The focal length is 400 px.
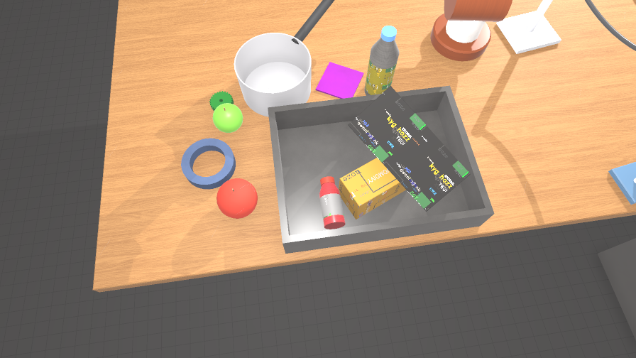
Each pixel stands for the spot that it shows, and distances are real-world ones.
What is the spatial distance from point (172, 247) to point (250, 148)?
267 mm

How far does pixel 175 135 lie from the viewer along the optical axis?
91.7cm

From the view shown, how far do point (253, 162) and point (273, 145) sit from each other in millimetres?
91

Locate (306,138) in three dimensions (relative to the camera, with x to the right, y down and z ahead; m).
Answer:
(-0.026, -0.092, 0.909)

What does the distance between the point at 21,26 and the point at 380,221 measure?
207.5cm

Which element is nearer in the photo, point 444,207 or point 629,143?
point 444,207

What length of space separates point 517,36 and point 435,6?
0.23 metres

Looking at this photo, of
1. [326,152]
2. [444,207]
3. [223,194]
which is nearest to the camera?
[223,194]

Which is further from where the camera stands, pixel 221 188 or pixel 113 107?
pixel 113 107

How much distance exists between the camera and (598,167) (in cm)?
87.9

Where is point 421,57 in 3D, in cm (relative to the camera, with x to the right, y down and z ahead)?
(26.1, -30.6, 101.1)

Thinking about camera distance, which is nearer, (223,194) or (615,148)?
(223,194)

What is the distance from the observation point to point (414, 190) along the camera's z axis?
75.0 centimetres

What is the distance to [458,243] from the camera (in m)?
1.48

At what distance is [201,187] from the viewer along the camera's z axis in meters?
0.86

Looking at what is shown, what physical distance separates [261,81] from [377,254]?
0.79 meters

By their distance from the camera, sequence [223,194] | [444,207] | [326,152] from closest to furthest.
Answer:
[223,194]
[444,207]
[326,152]

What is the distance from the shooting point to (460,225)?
79.7cm

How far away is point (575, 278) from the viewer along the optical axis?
4.674 feet

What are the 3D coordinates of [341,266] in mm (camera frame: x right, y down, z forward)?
(83, 314, 1444)

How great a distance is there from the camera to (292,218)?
2.720ft

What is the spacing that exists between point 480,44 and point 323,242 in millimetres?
631

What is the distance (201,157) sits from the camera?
89.3 cm
